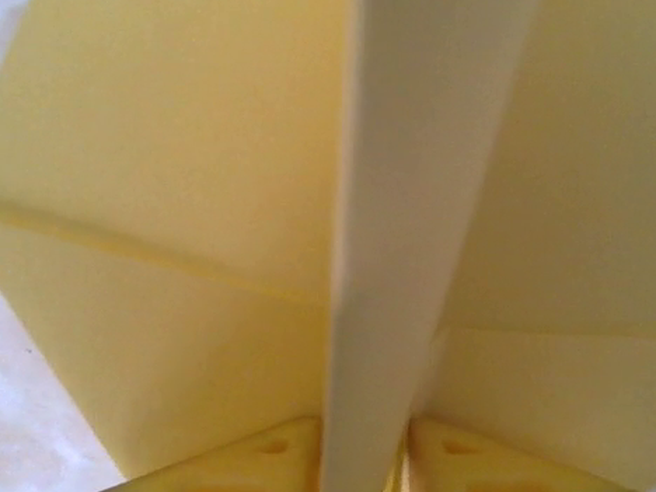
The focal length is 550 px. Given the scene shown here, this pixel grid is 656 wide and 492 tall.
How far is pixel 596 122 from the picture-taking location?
0.073m

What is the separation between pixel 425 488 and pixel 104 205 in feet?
0.219

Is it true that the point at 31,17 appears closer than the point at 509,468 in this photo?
No

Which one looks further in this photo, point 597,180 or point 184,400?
point 184,400

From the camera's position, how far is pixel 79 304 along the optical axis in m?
0.096

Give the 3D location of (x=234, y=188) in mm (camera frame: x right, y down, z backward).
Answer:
(-15, -9, -90)

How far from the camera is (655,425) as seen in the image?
3.17 inches

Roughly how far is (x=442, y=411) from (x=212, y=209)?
50 millimetres

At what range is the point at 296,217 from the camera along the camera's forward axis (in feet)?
0.291

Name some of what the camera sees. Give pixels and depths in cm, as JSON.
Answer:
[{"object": "yellow paper", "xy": [198, 107], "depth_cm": 8.8}]

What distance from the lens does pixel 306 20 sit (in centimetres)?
8.1

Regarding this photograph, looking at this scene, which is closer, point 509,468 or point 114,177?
point 509,468

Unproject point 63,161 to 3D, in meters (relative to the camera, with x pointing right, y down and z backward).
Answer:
(-0.044, -0.014, -0.095)

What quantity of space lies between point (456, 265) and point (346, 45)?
1.44 inches

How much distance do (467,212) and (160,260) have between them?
51 mm

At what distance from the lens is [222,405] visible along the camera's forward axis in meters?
0.096

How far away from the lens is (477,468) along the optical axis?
0.234 ft

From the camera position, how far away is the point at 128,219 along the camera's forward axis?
9.4cm
